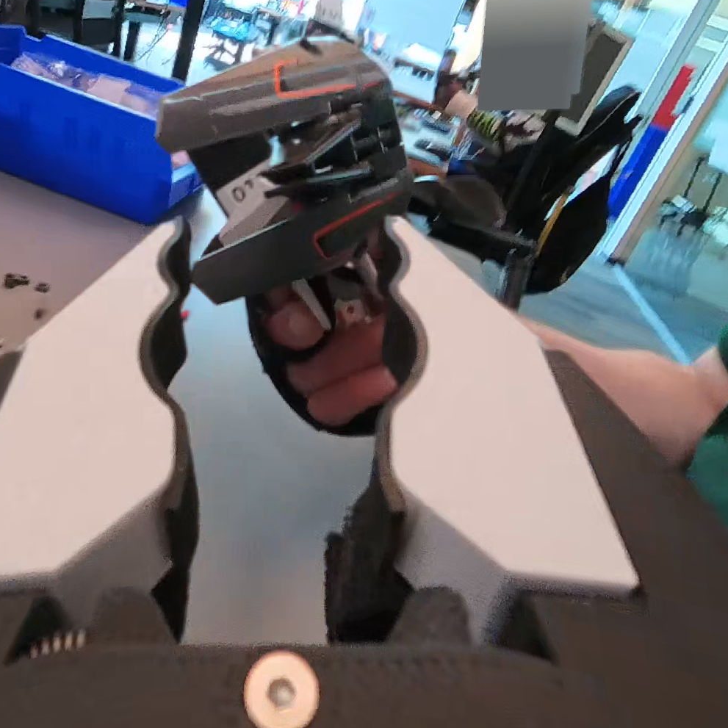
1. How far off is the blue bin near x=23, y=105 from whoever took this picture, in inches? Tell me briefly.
The depth of the blue bin near x=23, y=105 is 18.4 inches.
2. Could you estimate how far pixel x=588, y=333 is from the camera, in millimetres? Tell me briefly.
Pixel x=588, y=333 sits 3056 millimetres from the camera.
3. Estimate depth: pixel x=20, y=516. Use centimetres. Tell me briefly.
Seen from the camera, pixel x=20, y=516 lies at a depth of 6.6 centimetres.
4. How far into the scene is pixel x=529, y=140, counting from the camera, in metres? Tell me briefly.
Looking through the camera, pixel x=529, y=140 is about 1.905 metres away.
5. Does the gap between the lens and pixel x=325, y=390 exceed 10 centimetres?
Yes
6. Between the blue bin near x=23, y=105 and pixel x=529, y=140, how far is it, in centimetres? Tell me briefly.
Measured point to point, pixel x=529, y=140 and the blue bin near x=23, y=105 are 173.1 centimetres apart.
